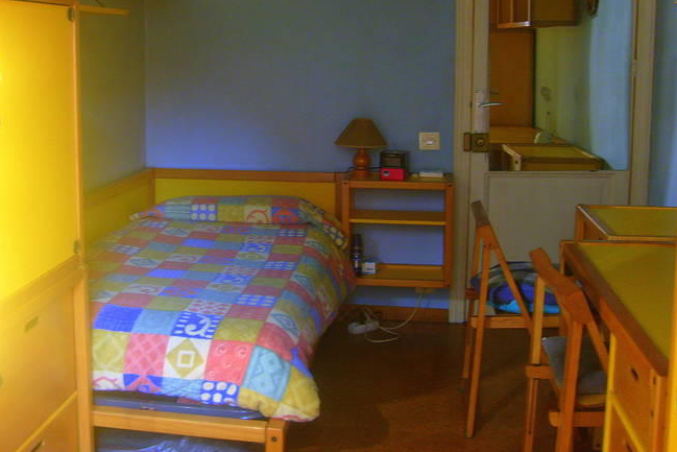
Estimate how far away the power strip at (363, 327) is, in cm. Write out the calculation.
Endpoints: (347, 329), (379, 324)
Real size: about 15.8 cm
Apparent size = sqrt((379 - 347)^2 + (329 - 324)^2) = 32 px
Focal length: about 830 px
Distance = focal length * real size / apparent size = 830 * 15.8 / 32 = 409.8 cm
